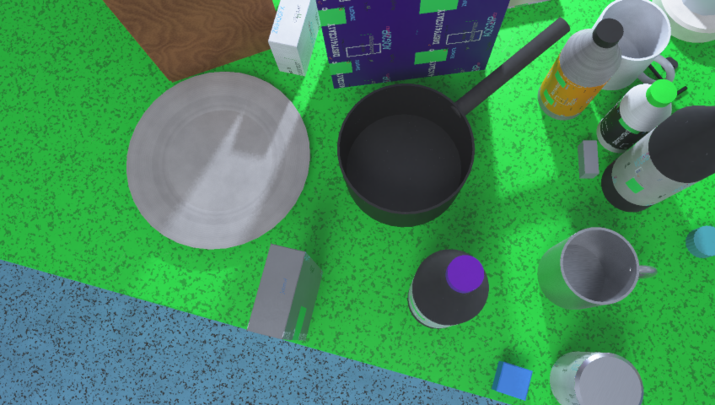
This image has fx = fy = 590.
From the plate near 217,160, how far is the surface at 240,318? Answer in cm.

about 22.2 cm

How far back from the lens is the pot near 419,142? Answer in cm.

about 83.0 cm

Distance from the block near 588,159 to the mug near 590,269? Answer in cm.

about 14.5 cm

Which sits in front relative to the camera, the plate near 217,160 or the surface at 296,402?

the plate near 217,160

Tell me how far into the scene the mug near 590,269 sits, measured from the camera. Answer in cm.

about 77.9 cm

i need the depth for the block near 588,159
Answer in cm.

about 79.2 cm

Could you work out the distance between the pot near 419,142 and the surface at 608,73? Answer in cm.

about 25.5 cm

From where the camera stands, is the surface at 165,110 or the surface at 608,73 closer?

the surface at 608,73

